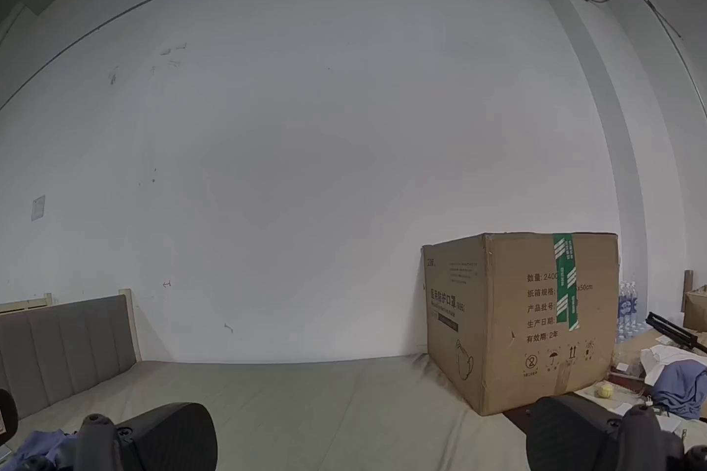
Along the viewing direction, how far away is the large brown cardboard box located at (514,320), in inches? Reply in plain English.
The camera is separated from the large brown cardboard box located at (514,320) by 26.1 in.
